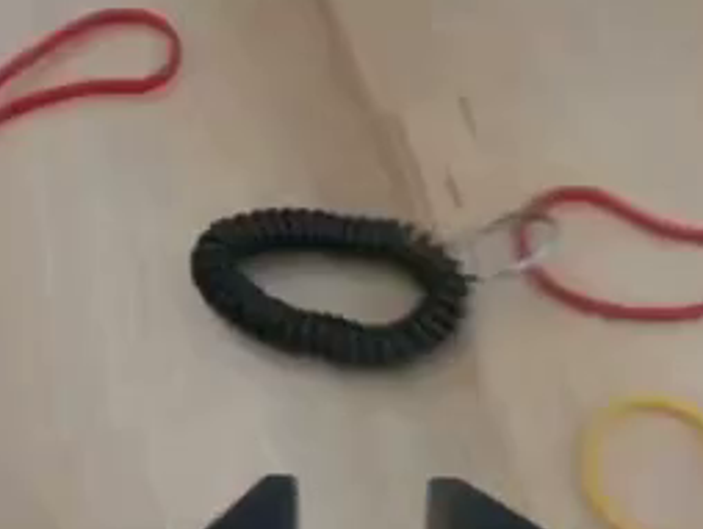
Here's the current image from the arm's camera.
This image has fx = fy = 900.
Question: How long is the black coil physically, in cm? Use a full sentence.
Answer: Along its longest axis, the black coil measures 6.1 cm.

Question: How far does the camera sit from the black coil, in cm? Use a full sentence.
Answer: The distance from the camera to the black coil is 20.1 cm.

